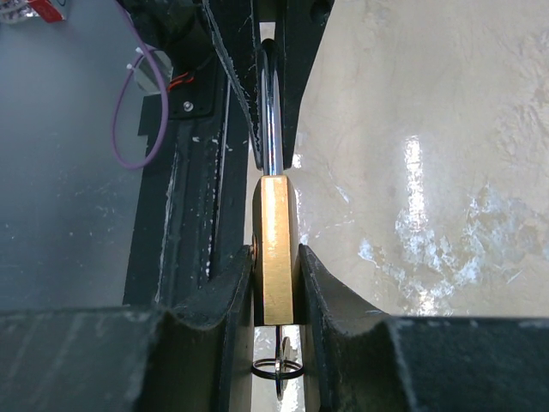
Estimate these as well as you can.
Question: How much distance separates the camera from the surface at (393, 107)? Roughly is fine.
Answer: 40 centimeters

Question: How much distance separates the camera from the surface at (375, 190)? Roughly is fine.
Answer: 38 centimeters

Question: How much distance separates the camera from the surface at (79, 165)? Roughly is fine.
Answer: 49 centimeters

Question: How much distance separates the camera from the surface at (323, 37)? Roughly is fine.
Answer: 46 centimeters

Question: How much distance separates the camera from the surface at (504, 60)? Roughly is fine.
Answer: 38 centimeters

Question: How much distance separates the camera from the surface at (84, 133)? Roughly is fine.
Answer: 51 centimeters

